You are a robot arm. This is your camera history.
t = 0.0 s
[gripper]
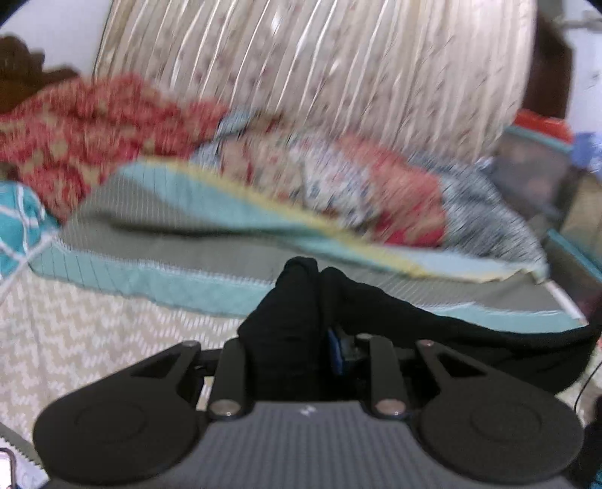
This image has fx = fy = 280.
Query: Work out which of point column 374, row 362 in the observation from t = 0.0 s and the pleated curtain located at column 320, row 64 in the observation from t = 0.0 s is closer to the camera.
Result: Looking at point column 374, row 362 in the observation from t = 0.0 s and the pleated curtain located at column 320, row 64 in the observation from t = 0.0 s, what sits nearer the lens is point column 374, row 362 in the observation from t = 0.0 s.
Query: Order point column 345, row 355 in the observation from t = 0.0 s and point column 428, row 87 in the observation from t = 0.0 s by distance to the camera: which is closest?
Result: When point column 345, row 355 in the observation from t = 0.0 s and point column 428, row 87 in the observation from t = 0.0 s are compared by distance to the camera, the closer is point column 345, row 355 in the observation from t = 0.0 s.
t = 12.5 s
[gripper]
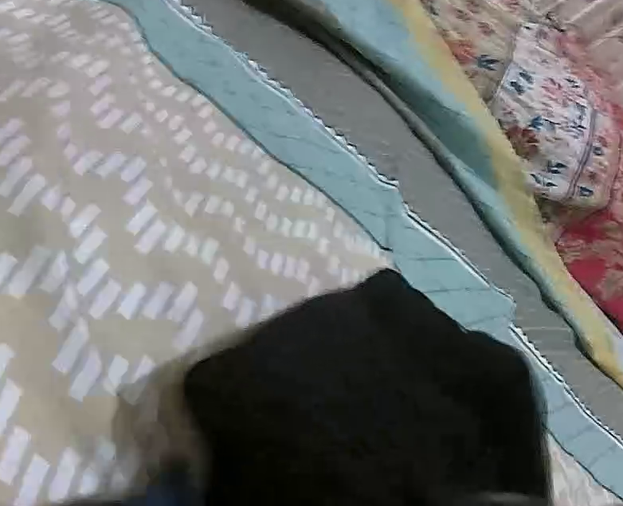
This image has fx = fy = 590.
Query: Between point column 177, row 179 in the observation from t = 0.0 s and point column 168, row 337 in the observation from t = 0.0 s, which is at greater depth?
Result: Of point column 177, row 179 in the observation from t = 0.0 s and point column 168, row 337 in the observation from t = 0.0 s, the more distant from the viewpoint is point column 177, row 179 in the observation from t = 0.0 s.
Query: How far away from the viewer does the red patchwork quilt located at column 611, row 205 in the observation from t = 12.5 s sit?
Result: The depth at the red patchwork quilt located at column 611, row 205 in the observation from t = 12.5 s is 59.3 centimetres.
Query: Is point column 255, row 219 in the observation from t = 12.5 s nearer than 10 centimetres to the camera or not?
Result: no
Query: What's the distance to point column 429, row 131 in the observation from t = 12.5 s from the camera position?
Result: Point column 429, row 131 in the observation from t = 12.5 s appears at a camera distance of 50.3 centimetres.
